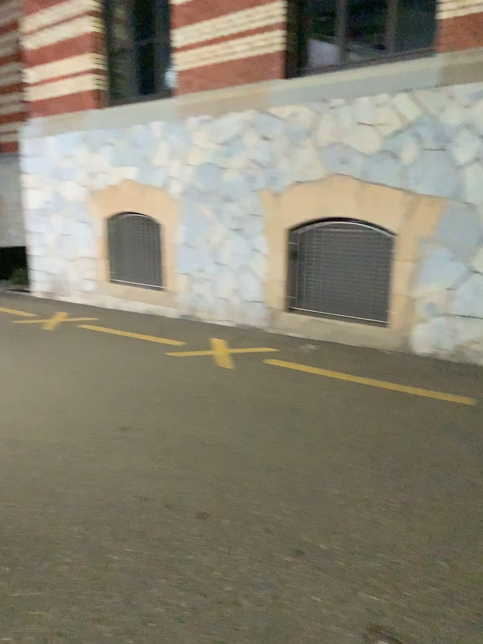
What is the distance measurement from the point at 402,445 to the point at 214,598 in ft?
5.77

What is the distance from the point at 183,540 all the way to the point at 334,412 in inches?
70.4

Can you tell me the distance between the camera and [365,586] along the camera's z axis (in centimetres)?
221

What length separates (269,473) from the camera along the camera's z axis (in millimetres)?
3168

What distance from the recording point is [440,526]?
2.61 metres

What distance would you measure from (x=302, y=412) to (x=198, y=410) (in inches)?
31.3

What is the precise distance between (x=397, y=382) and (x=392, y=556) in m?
2.36

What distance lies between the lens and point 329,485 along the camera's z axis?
3002 mm

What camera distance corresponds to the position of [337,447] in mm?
3453

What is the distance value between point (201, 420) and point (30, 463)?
120 cm

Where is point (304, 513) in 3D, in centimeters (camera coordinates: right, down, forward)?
(33, 102, 275)

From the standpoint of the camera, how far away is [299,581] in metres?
2.26

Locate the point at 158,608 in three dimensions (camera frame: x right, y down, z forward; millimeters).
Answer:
(-327, 1171, 2129)

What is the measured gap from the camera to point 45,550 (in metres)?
2.53

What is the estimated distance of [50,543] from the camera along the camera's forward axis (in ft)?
8.46

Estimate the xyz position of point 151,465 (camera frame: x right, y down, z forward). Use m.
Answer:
(-0.55, 0.93, 3.31)

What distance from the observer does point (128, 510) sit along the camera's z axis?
2822mm
